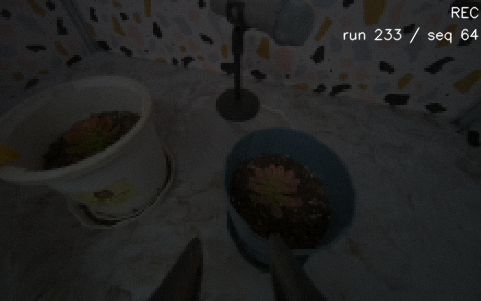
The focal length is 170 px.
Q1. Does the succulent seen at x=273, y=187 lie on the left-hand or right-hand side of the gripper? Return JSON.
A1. {"result": "right"}

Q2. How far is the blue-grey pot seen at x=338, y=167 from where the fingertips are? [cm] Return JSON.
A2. {"result_cm": 15.5}

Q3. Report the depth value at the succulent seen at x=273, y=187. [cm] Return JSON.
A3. {"result_cm": 19.8}

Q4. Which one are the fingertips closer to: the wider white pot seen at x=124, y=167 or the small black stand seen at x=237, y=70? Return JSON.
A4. {"result": "wider white pot"}

